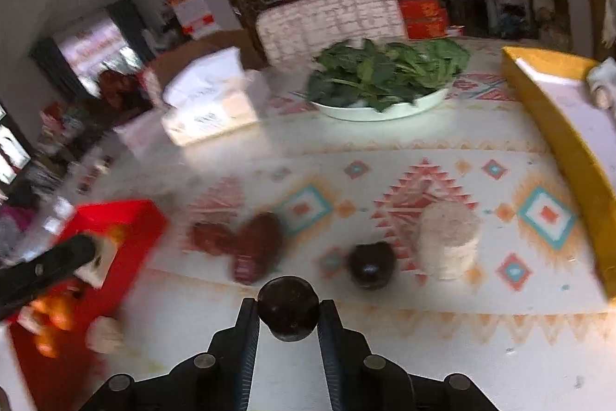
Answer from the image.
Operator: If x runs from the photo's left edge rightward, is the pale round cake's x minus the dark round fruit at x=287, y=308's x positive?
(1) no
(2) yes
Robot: (2)
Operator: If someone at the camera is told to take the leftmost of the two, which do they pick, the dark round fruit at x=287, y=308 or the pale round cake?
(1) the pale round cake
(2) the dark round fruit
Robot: (2)
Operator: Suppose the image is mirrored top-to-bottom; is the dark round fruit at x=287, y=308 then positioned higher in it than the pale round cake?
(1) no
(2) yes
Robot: (2)
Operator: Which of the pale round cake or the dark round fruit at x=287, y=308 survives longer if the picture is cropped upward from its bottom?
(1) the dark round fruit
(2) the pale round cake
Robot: (2)
